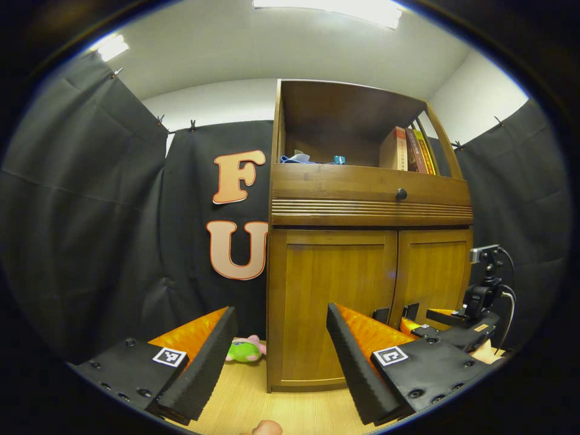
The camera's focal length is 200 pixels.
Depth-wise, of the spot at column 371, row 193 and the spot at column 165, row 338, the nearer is the spot at column 165, row 338.
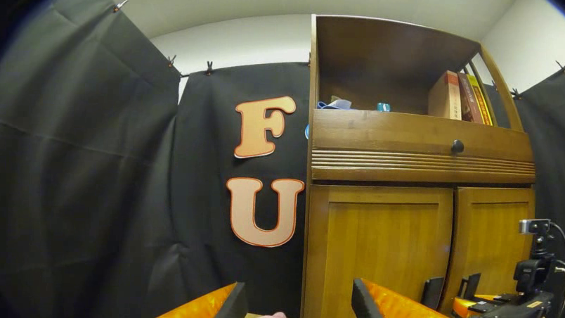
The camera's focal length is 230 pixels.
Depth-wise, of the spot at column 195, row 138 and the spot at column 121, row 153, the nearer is the spot at column 121, row 153.
